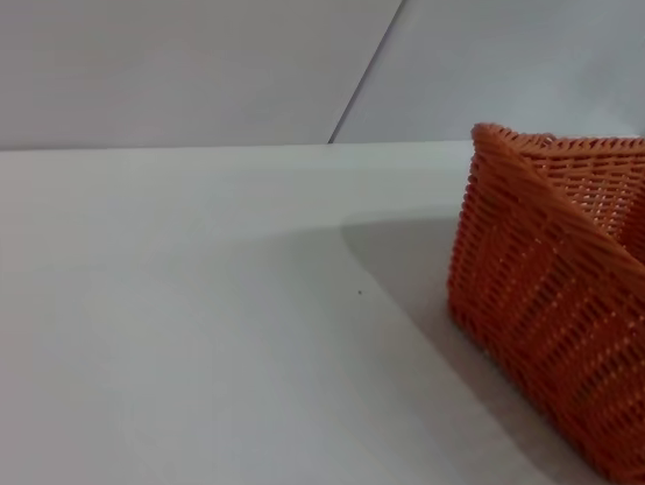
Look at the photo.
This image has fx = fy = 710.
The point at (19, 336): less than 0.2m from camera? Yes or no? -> no
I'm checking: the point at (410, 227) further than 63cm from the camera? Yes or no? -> no
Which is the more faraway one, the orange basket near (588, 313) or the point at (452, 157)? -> The point at (452, 157) is the farther one.
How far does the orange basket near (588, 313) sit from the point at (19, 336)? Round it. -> 22cm or so.
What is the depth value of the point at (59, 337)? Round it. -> Somewhere near 26cm.
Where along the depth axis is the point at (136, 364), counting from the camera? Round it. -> About 26cm.
